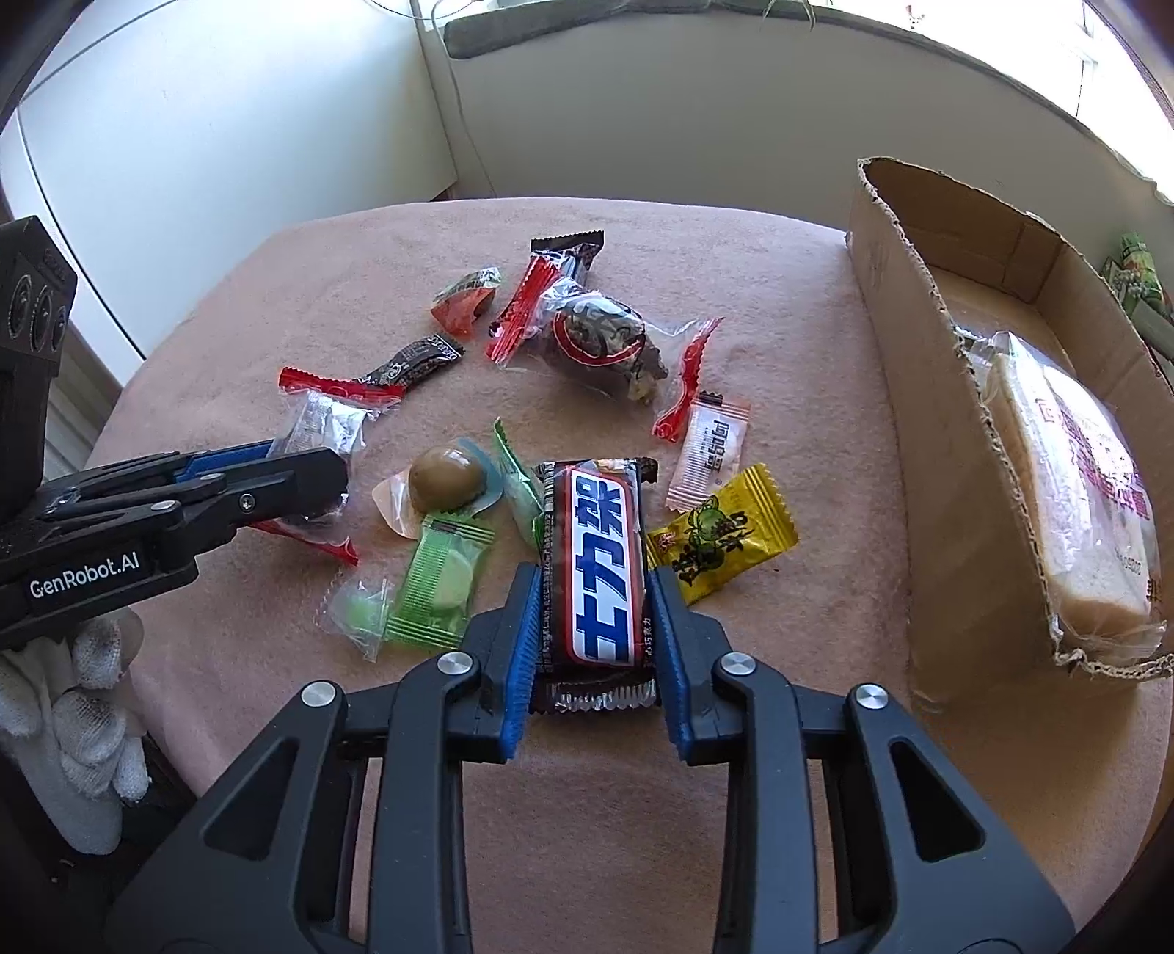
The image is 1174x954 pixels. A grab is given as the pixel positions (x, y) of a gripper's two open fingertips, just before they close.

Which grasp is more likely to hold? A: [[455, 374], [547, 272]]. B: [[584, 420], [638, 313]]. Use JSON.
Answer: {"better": "B", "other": "slips"}

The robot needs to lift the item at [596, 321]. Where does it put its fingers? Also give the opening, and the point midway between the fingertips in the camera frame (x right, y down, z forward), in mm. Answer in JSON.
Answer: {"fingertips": [[554, 418], [718, 310]], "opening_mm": 89, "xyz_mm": [22, -41, 171]}

